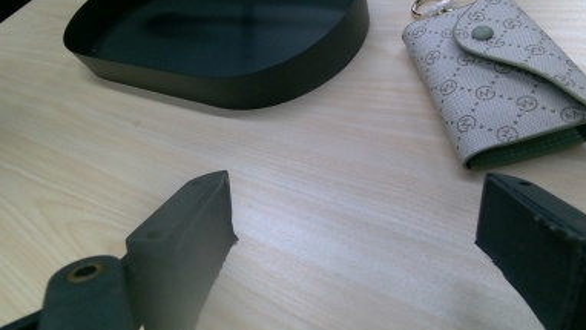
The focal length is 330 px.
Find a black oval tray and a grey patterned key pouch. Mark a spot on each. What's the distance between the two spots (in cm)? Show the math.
Black oval tray: pixel (230, 46), depth ~ 27.0 cm
Grey patterned key pouch: pixel (522, 106), depth ~ 14.9 cm
Difference in the image plane ~ 17.9 cm
Depth difference = 27.0 - 14.9 = 12.1 cm
Distance = sqrt(difference in the image plane**2 + depth difference**2) = sqrt(17.9**2 + 12.1**2) = 21.6 cm
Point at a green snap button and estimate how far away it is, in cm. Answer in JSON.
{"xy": [482, 33], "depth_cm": 16.8}
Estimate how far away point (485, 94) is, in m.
0.16
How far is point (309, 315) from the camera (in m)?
0.14
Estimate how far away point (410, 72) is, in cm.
20.6
